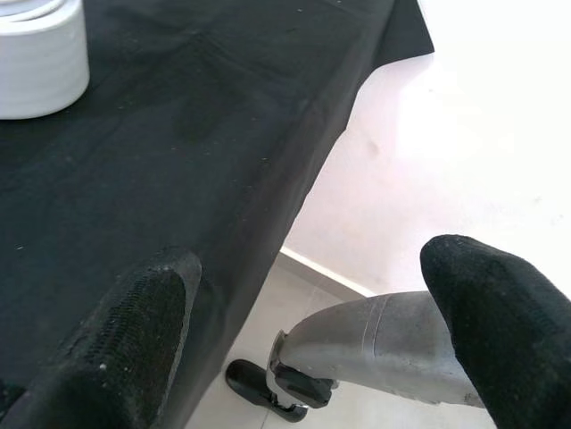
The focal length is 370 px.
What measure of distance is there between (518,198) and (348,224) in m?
0.351

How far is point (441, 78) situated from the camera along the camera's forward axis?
0.546m

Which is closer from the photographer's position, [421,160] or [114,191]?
[114,191]

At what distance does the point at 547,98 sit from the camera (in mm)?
513

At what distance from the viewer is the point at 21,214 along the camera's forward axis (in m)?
0.152

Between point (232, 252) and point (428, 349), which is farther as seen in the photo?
point (428, 349)

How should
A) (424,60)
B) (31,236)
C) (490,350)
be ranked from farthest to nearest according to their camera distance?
(424,60) → (31,236) → (490,350)

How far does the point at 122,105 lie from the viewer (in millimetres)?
200

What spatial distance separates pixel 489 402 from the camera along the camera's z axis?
0.073m

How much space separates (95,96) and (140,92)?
24mm

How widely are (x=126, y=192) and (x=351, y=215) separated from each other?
708 millimetres

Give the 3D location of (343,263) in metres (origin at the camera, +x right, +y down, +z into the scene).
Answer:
(0.151, 0.135, 1.008)

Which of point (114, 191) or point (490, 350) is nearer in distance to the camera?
point (490, 350)

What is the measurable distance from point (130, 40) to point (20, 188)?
0.397 ft

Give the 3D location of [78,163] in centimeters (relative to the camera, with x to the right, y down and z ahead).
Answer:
(-9.8, -2.4, 17.3)

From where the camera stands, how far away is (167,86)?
21.9cm

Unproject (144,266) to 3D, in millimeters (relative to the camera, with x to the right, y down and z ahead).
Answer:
(-34, 12, 87)

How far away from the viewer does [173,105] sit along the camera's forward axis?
211 millimetres

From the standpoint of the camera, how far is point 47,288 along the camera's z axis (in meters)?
0.139

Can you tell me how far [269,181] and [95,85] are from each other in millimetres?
109

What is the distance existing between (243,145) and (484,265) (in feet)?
0.502

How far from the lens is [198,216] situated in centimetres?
17.4

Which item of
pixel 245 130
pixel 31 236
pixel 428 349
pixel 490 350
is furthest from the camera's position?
pixel 428 349
